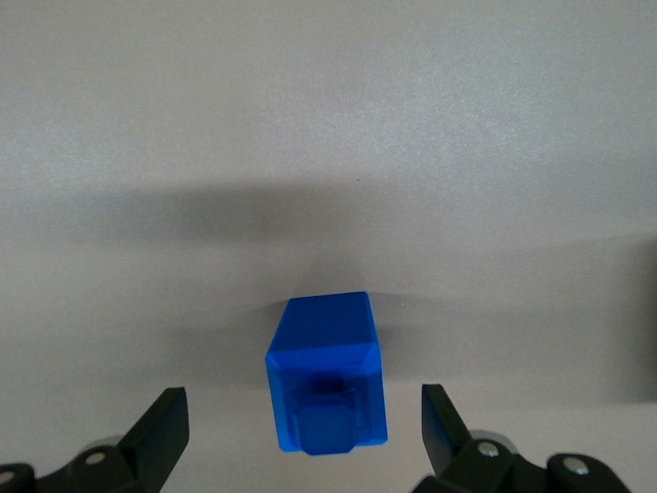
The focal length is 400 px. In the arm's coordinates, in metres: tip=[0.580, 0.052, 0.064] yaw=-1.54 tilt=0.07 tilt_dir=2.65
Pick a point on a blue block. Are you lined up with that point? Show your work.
Blue block: at (325, 370)
Spot straight below the gripper: (309, 377)
Gap right in the picture ≈ 0.006 m
Gap up in the picture ≈ 0.003 m
Picture right, in the arm's axes = (cos(yaw), sin(yaw)) = (cos(-1.54), sin(-1.54)) = (0.031, -1.000)
Picture up, in the arm's axes = (-sin(yaw), cos(yaw)) = (1.000, 0.031)
Move = gap right · picture right + gap up · picture up = 0.006 · (0.031, -1.000) + 0.003 · (1.000, 0.031) = (0.003, -0.006) m
Goal = tip + move = (0.580, 0.052) + (0.003, -0.006) = (0.583, 0.046) m
Distance to move = √(0.003² + (-0.006)²) = 0.007 m
Lined up (within 0.02 m)? 0.007 < 0.02, so yes
